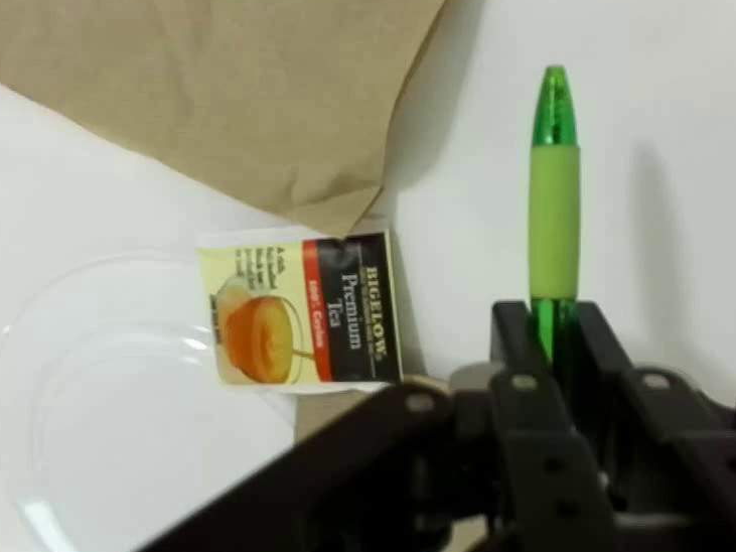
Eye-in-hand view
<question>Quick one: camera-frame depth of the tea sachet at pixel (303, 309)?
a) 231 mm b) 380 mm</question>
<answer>a</answer>
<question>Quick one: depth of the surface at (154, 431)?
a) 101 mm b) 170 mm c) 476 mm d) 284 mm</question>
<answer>d</answer>
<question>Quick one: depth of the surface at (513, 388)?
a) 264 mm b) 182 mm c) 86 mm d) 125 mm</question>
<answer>d</answer>
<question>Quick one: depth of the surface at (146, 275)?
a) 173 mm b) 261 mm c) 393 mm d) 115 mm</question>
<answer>b</answer>
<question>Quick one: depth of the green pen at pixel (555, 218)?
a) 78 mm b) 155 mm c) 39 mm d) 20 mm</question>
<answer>b</answer>
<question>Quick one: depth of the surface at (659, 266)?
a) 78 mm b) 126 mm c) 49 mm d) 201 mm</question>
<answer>d</answer>
